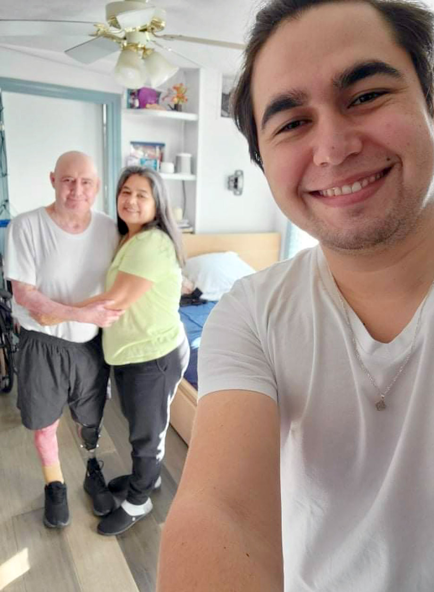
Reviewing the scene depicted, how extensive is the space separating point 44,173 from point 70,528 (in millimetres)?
2699

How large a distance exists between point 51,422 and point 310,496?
1297mm

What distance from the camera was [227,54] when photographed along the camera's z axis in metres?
2.76

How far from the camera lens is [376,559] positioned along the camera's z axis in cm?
68

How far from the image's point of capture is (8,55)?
298 centimetres

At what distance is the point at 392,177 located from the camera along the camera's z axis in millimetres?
665

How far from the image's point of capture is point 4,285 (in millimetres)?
3057

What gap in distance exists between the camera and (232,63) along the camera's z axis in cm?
298

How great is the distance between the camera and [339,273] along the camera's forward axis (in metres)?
0.78

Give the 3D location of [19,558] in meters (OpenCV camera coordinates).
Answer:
(-0.79, 1.05, 1.63)

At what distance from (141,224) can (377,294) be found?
1.13 m

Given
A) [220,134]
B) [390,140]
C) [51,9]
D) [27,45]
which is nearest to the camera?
[390,140]

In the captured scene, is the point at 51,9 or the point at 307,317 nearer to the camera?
the point at 307,317

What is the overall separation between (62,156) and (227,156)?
245 cm

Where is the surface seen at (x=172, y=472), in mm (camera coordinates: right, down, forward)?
(-232, 927, 2141)

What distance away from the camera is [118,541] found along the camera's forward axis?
68.4 inches

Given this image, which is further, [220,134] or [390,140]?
[220,134]

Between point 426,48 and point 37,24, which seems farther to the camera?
point 37,24

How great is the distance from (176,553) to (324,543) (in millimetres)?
310

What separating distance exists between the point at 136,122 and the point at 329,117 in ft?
10.6

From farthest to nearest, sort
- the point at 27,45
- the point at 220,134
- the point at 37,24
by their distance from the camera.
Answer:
the point at 220,134
the point at 27,45
the point at 37,24

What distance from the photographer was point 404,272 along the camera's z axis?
720 mm

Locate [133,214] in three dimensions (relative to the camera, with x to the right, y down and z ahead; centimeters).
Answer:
(-34, -33, 163)
